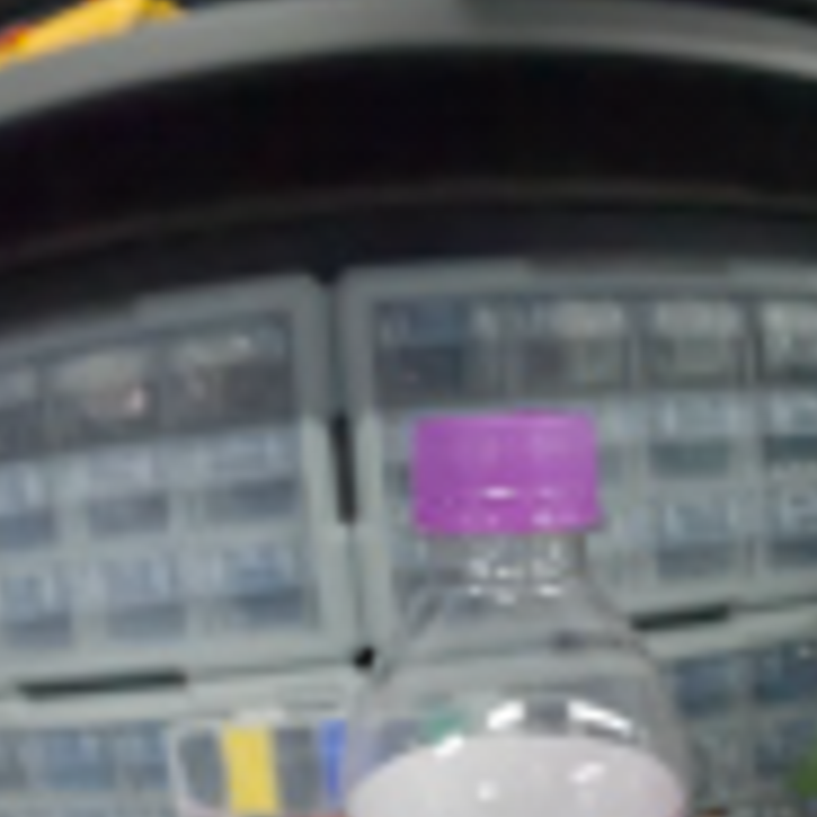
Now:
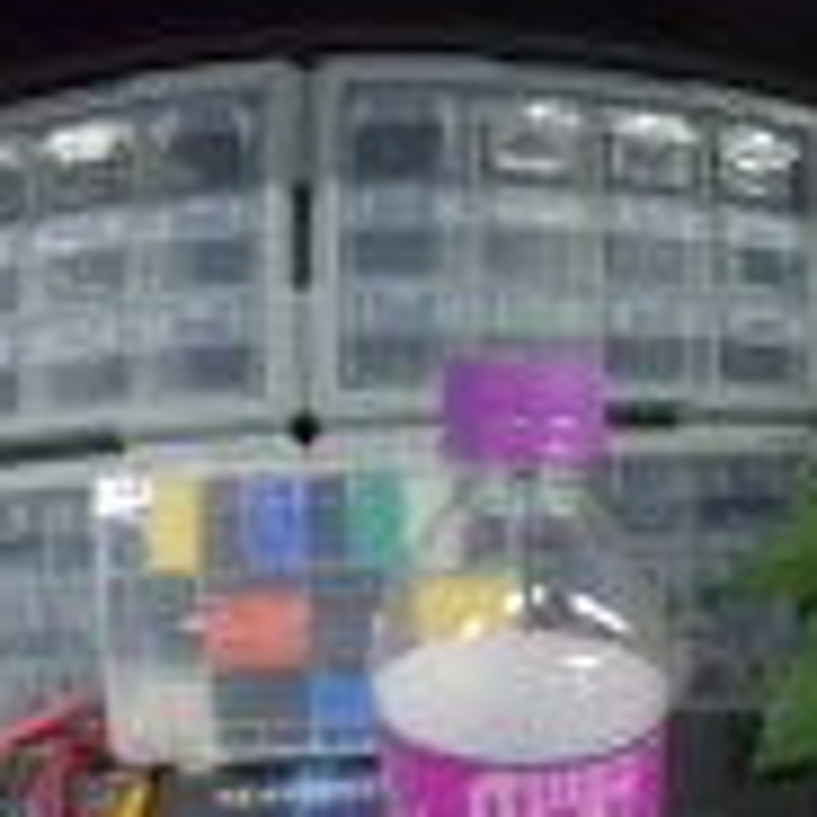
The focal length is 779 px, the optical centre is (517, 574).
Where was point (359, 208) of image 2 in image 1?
[400, 437]
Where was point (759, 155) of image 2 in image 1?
[800, 332]
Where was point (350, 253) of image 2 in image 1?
[395, 484]
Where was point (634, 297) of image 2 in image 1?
[682, 500]
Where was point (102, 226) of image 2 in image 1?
[136, 466]
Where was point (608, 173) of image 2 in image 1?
[649, 372]
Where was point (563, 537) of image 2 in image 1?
moved
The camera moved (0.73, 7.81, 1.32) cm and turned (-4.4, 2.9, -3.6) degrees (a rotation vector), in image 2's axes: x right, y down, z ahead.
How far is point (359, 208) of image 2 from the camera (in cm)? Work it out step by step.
In image 1: (400, 437)
Lens distortion: too large to triangulate
Estimated depth ≈ 33.1 cm
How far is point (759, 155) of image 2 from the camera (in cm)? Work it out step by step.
In image 1: (800, 332)
Lens distortion: too large to triangulate
Estimated depth ≈ 36.1 cm
